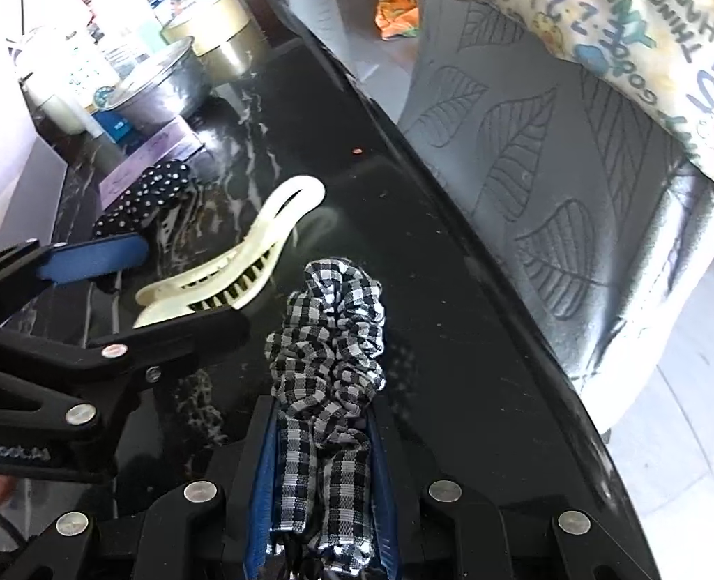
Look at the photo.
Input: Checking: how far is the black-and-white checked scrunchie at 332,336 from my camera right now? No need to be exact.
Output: 0.13 m
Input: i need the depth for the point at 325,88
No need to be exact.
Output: 0.27 m
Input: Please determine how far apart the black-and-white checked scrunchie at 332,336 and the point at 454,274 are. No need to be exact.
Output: 0.06 m
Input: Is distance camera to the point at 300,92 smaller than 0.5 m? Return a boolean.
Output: True
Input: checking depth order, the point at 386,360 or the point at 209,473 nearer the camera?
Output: The point at 209,473
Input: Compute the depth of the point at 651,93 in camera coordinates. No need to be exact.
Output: 0.14 m
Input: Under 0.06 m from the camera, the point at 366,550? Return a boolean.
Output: False
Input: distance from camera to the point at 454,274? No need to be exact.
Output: 0.16 m
